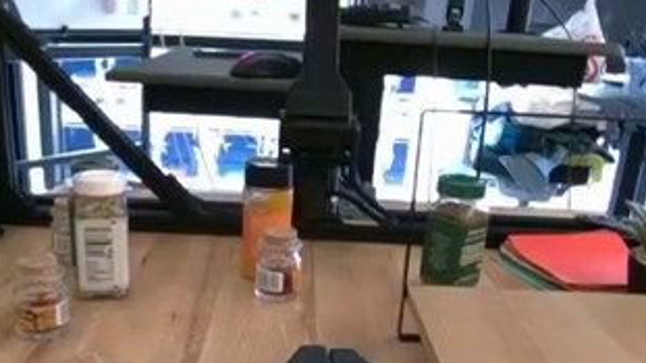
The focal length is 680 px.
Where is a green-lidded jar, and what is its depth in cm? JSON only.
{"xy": [458, 216], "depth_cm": 60.1}
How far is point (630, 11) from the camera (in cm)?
313.1
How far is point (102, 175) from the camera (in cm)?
57.1
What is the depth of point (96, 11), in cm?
296.1
